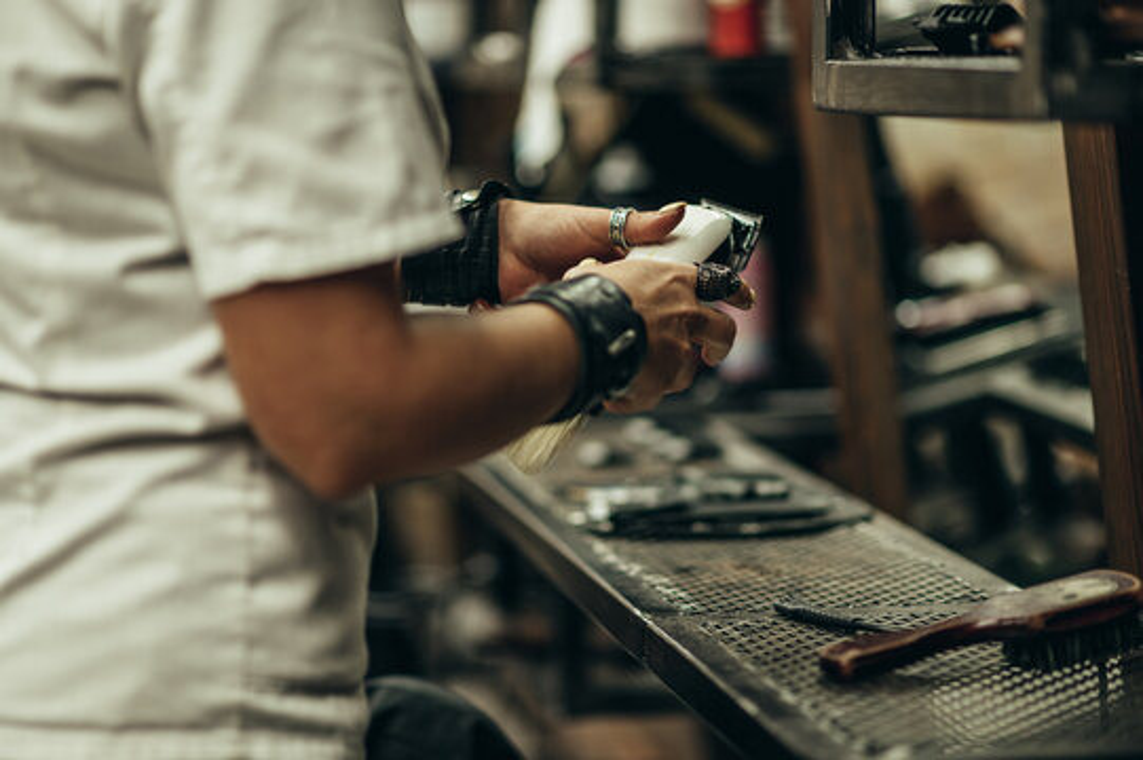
<question>How far is it from the wooden brush handle at (892, 649) over to the black leather bracelet at (596, 336)? Use metres. Round it.</question>
<answer>Around 0.3m</answer>
<question>Estimate how far from the lens the wooden brush handle is. Use metres. Round it.</question>
<answer>Around 1.4m</answer>
<question>width check, the wooden brush handle vs 0.033m: is it wider</question>
<answer>No</answer>
